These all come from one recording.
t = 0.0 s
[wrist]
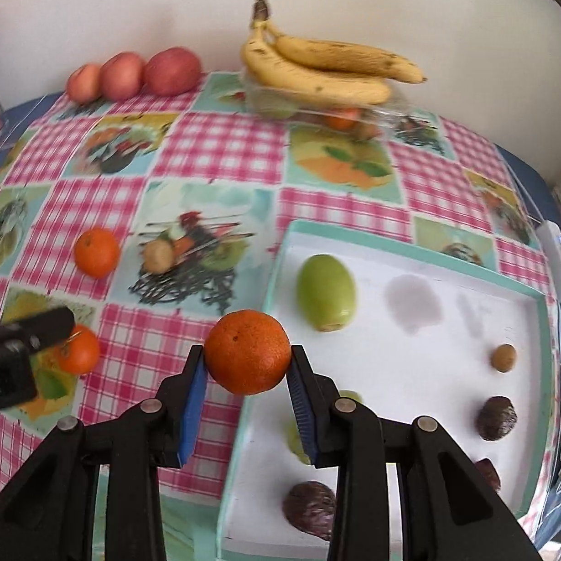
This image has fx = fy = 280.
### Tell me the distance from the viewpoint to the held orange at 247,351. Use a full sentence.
The distance from the camera to the held orange at 247,351 is 0.100 m.

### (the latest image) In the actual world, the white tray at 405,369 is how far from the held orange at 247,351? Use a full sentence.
The direct distance between the white tray at 405,369 and the held orange at 247,351 works out to 0.140 m.

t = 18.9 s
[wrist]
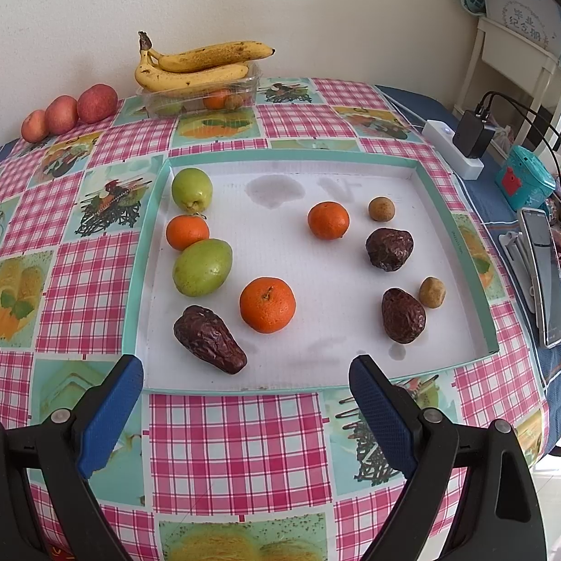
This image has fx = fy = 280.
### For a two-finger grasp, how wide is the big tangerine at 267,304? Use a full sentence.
The breadth of the big tangerine at 267,304 is about 0.037 m.

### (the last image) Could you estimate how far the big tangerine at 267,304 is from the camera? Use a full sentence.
The picture puts the big tangerine at 267,304 at a depth of 0.180 m.

